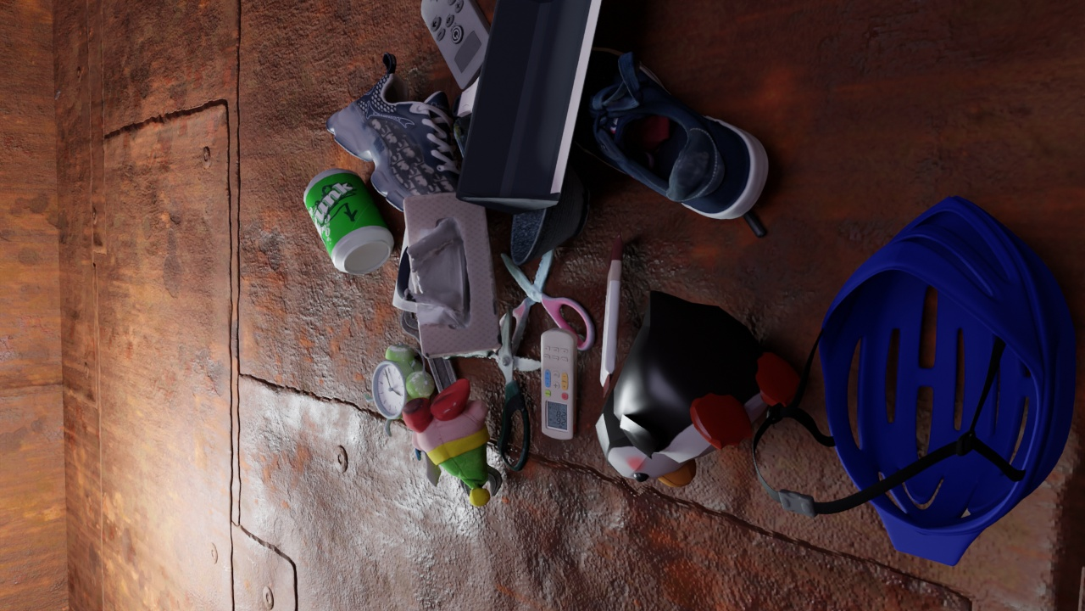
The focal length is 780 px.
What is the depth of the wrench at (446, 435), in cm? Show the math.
Opposite edges: (439, 391), (481, 506)
True span across the line of sight ~ 15.4 cm
Span in pixels = sqrt((481 - 439)**2 + (506 - 391)**2) = 122 px
Distance = focal length * true span / span in pixels = 780 * 15.4 / 122 = 98.5 cm
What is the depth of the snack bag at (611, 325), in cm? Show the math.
Opposite edges: (616, 240), (606, 390)
True span across the line of sight ~ 14.6 cm
Span in pixels = sqrt((616 - 606)**2 + (390 - 240)**2) = 150 px
Distance = focal length * true span / span in pixels = 780 * 14.6 / 150 = 75.9 cm
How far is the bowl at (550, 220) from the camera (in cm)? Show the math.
Opposite edges: (509, 254), (585, 189)
True span across the line of sight ~ 10.4 cm
Span in pixels = sqrt((585 - 509)**2 + (254 - 189)**2) = 100 px
Distance = focal length * true span / span in pixels = 780 * 10.4 / 100 = 81.1 cm
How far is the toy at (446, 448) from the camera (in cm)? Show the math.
Opposite edges: (436, 395), (484, 505)
True span across the line of sight ~ 14.2 cm
Span in pixels = sqrt((484 - 436)**2 + (505 - 395)**2) = 120 px
Distance = focal length * true span / span in pixels = 780 * 14.2 / 120 = 92.3 cm
